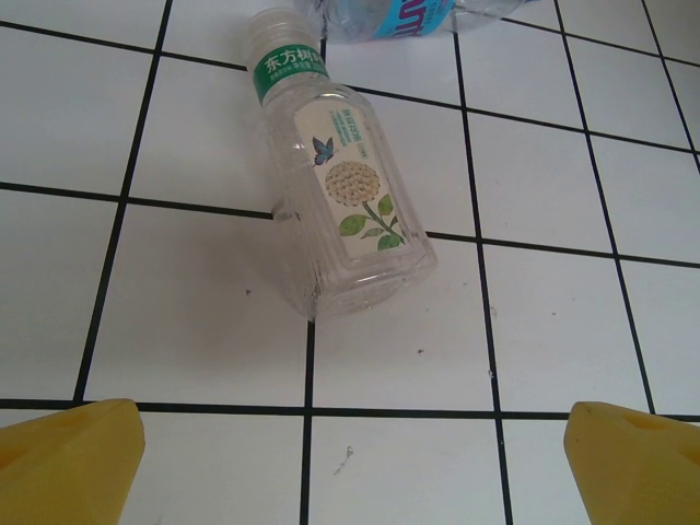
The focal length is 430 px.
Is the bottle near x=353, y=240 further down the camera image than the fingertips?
No.
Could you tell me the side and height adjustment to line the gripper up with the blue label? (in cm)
3.5 cm right / 9.1 cm up.
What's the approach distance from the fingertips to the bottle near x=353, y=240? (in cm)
9.4 cm.
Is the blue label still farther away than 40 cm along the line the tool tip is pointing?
No.
